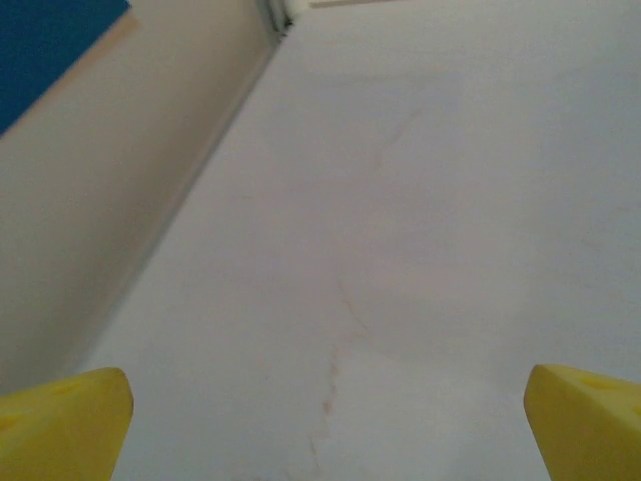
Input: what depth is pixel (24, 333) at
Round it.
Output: about 32 cm
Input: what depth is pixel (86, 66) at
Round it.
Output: about 35 cm
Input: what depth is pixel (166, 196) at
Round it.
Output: about 43 cm
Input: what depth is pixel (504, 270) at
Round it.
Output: about 27 cm
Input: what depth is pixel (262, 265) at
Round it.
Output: about 33 cm
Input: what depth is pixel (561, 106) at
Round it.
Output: about 34 cm
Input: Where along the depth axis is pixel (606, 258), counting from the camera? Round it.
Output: about 26 cm
